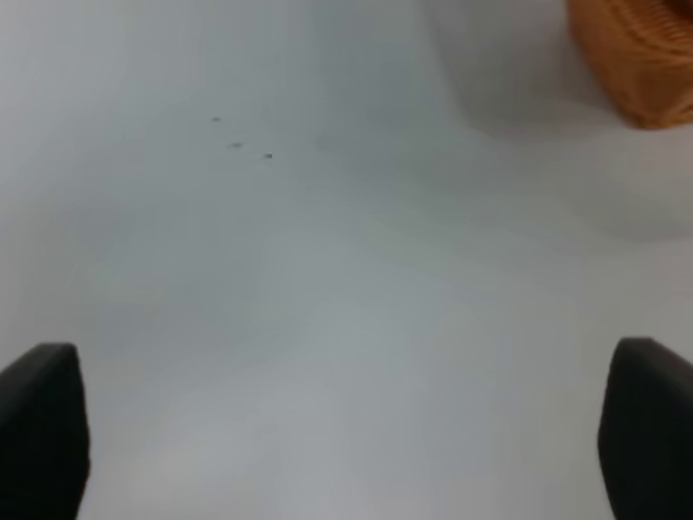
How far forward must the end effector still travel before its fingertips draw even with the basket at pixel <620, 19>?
about 31.6 centimeters
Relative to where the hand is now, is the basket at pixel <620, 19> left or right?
right
